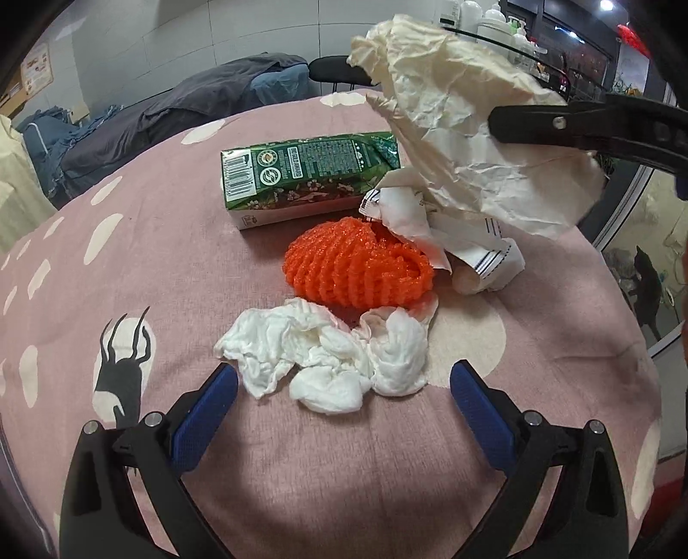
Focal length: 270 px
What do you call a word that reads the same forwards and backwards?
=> A palindrome
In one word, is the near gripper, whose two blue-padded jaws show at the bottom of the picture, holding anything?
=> Nothing
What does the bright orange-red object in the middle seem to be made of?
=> It seems to be made of soft plastic foam netting.
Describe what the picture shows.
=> A robot gripper is poised over a pink, white-spotted cloth with a green box, an orange-red netted item and crumpled white paper or tissue on it, while another dark gripper arm reaches in from the right.
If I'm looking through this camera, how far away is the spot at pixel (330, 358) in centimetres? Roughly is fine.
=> 12
